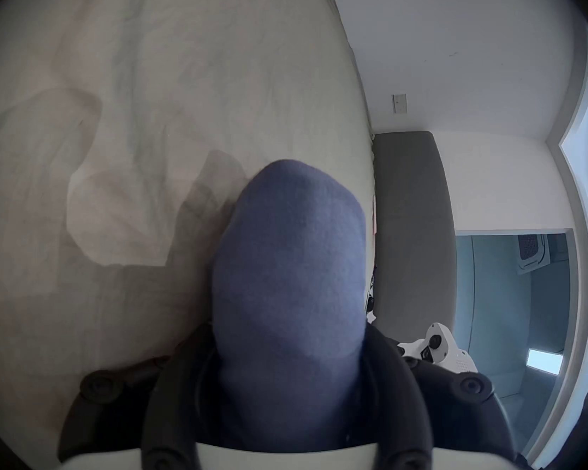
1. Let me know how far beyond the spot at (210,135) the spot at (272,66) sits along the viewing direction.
Something like 1.3 in.
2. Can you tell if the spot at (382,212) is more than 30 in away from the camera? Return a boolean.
true
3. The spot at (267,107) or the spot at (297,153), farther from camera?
The spot at (297,153) is further.
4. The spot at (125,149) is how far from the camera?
Roughly 1.5 in.
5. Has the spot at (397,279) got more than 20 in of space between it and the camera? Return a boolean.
true
